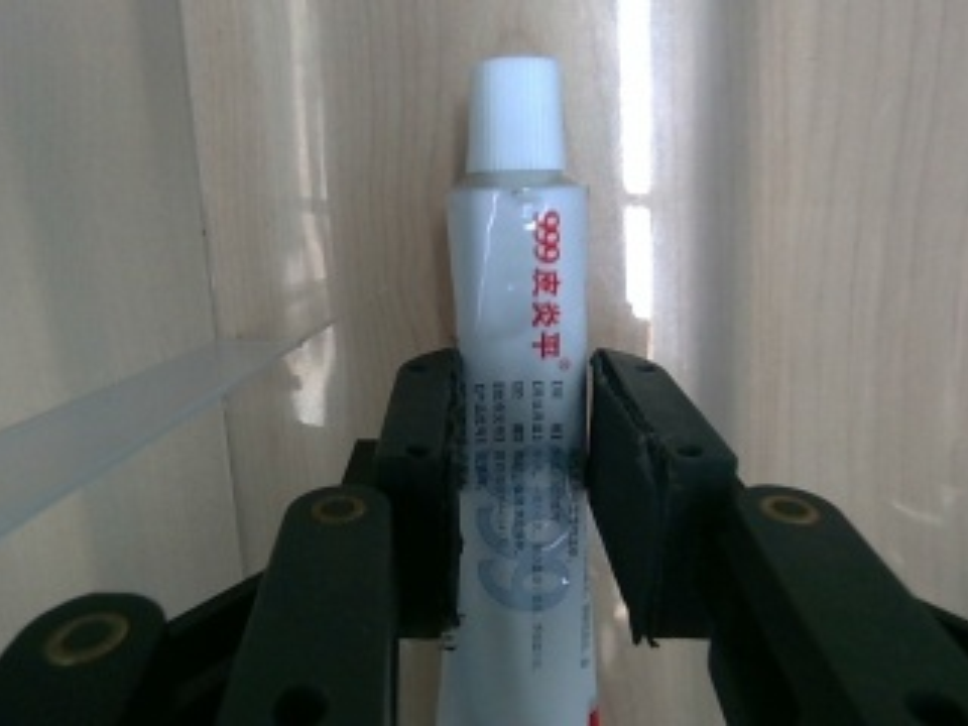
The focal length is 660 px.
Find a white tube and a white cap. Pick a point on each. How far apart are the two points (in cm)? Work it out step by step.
White tube: pixel (518, 679), depth ≈ 9.4 cm
White cap: pixel (512, 125), depth ≈ 8.6 cm
Gap in the image plane ≈ 7.7 cm
Depth gap = 9.4 - 8.6 = 0.8 cm
Total distance = √(gap in the image plane² + depth gap²) = √(7.7² + 0.8²) = 7.7 cm
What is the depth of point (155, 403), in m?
0.119
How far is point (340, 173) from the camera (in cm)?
11.5
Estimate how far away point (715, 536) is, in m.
0.073
